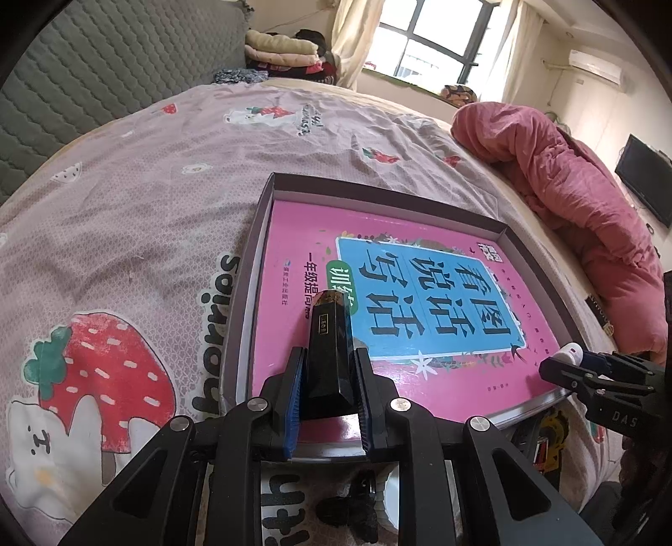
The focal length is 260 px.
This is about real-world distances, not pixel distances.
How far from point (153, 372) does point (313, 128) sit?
47.5 cm

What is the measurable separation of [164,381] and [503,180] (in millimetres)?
967

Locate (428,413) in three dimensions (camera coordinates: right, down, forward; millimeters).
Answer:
(30, 39, 71)

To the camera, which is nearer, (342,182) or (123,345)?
(123,345)

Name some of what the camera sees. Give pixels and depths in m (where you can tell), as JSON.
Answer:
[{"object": "pink book", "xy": [294, 235], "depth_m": 0.207}, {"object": "shallow dark box", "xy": [376, 192], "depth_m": 0.248}, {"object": "strawberry-print sheet", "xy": [126, 210], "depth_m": 0.173}, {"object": "black faceted bottle", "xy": [330, 336], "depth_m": 0.115}, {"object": "pink duvet", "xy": [567, 177]}]

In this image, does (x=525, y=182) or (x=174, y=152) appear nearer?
(x=174, y=152)

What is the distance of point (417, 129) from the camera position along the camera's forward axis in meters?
0.665

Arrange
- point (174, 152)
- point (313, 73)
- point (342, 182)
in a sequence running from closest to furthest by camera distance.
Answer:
point (342, 182), point (174, 152), point (313, 73)

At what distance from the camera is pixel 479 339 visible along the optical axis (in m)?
0.175

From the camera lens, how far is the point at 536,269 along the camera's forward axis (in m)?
0.236

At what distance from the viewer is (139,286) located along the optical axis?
0.466 ft

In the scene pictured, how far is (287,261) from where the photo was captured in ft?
0.610

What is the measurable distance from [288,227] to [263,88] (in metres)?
0.741

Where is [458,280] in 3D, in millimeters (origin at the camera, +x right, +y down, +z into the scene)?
(116, -7, 218)

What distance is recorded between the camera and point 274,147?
1.090ft

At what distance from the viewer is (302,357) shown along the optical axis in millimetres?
110

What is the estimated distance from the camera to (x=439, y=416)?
130mm

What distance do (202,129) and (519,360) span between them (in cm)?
51.9
